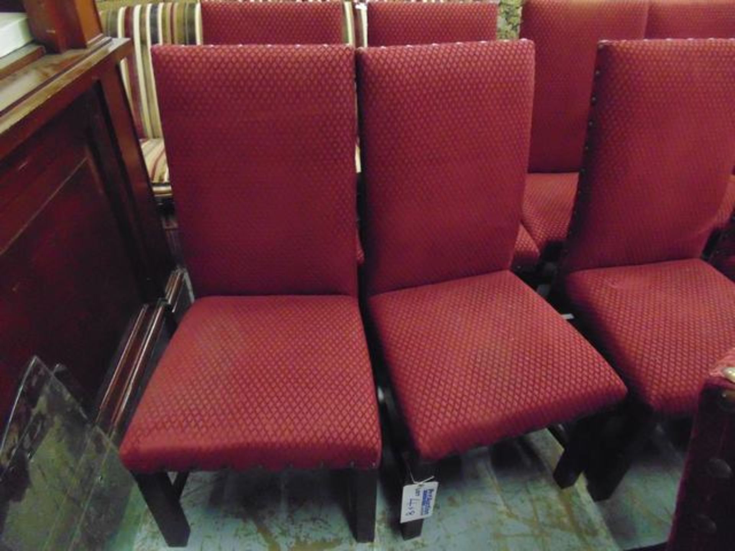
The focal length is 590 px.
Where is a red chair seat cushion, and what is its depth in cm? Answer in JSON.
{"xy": [258, 388], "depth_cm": 115.4}
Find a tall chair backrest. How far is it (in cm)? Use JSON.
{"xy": [443, 157], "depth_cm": 129.0}
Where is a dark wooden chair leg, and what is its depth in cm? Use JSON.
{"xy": [619, 451], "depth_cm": 136.2}
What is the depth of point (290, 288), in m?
1.394
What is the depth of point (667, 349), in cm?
127.1
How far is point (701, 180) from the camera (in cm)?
141.1
